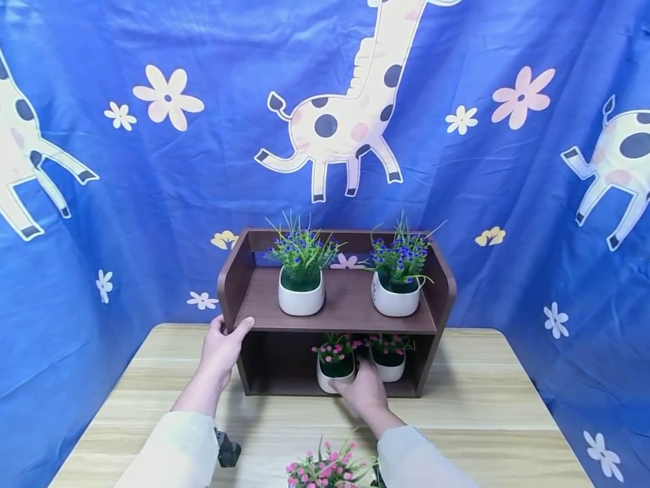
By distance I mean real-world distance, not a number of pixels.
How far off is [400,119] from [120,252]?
674 mm

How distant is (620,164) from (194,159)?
73.4 cm

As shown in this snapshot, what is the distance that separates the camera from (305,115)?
545 mm

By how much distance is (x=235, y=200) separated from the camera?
64.7 centimetres

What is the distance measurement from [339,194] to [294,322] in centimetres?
29.5

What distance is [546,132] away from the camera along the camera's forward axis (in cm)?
59.6

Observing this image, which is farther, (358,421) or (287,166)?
(358,421)

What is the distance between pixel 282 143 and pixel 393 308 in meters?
0.398

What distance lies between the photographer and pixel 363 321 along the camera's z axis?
619 millimetres

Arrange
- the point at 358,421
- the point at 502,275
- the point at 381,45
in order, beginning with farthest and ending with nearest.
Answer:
the point at 502,275
the point at 358,421
the point at 381,45

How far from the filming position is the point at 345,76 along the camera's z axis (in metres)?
0.506

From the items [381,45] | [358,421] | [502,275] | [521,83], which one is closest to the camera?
[381,45]

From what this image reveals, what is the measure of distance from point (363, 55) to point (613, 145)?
446 mm

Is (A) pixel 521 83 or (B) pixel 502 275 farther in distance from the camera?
(B) pixel 502 275

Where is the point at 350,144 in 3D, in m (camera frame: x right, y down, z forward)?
(0.046, -0.200, 0.576)

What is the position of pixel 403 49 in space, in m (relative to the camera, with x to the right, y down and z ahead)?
(0.120, -0.332, 0.488)

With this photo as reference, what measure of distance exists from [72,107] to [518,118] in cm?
76.8

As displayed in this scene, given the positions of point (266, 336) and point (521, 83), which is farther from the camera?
point (266, 336)

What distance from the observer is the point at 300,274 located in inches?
23.18

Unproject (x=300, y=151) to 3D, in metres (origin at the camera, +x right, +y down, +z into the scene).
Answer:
(-0.044, -0.188, 0.583)

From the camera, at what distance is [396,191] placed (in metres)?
0.663

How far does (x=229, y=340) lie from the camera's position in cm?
55.3

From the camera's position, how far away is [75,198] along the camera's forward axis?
23.64 inches
